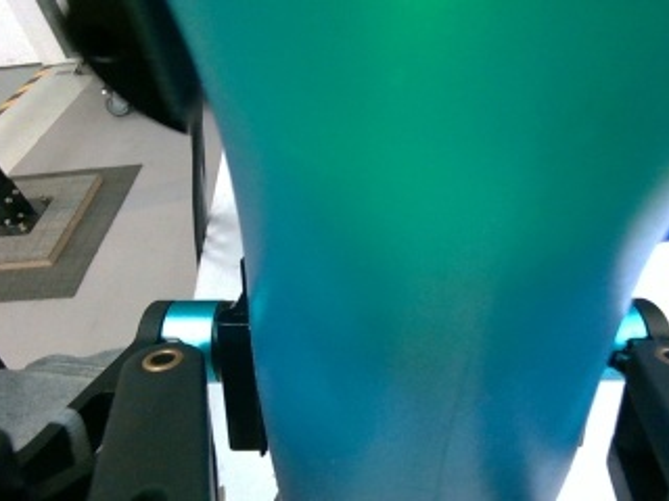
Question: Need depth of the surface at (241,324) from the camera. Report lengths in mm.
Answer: 85 millimetres

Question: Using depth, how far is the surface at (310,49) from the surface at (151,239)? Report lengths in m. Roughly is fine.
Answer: 1.42 metres

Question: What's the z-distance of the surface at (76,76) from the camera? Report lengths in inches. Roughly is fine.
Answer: 92 inches

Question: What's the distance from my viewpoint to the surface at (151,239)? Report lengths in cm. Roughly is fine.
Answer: 135 centimetres

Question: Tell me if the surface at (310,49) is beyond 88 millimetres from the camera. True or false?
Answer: False

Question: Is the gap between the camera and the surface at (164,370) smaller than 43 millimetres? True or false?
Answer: False

